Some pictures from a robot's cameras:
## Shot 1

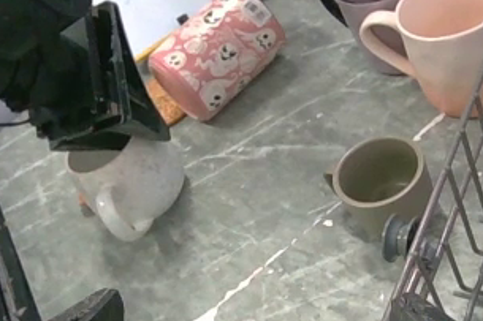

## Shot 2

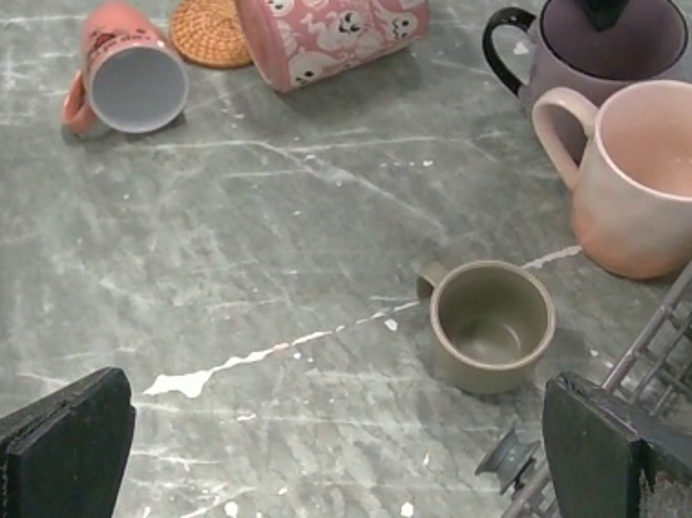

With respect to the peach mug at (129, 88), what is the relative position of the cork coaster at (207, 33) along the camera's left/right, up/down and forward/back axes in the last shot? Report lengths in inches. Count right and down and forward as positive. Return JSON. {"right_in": 1.5, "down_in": -2.5, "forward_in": 2.8}
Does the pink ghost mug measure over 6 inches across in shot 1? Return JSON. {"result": false}
